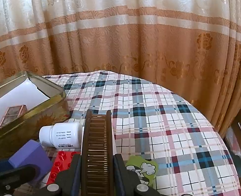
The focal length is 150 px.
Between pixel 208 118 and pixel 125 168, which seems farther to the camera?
pixel 208 118

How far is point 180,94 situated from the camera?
2.239 feet

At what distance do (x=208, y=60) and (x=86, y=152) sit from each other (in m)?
0.680

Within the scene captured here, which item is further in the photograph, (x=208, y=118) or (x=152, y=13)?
(x=208, y=118)

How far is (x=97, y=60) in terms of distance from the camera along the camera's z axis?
0.556 meters

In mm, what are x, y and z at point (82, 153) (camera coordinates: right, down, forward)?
(-28, 42, 108)

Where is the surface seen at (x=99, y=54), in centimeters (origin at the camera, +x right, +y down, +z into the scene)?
(-7.3, -16.2, 54.4)

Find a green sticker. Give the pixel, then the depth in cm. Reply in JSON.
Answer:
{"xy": [143, 169], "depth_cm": 13.3}

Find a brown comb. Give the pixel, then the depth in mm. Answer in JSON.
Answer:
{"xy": [98, 161], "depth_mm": 105}

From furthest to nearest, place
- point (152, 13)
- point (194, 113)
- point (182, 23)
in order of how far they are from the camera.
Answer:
point (182, 23) → point (152, 13) → point (194, 113)

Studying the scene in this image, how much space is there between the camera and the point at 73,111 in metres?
0.268

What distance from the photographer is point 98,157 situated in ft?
0.353

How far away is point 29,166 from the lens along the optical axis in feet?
0.389

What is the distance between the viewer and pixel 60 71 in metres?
0.609

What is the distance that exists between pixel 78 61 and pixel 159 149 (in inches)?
19.09

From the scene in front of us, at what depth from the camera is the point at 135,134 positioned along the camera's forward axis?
0.213 meters

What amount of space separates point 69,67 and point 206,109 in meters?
0.649

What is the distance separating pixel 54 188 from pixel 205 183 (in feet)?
0.514

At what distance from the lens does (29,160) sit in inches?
4.95
